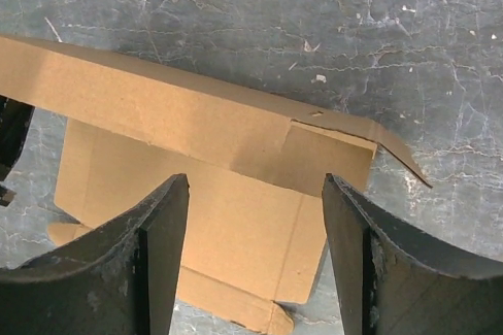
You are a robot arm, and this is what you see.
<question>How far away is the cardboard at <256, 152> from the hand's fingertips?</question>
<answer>Estimated at 29 mm.</answer>
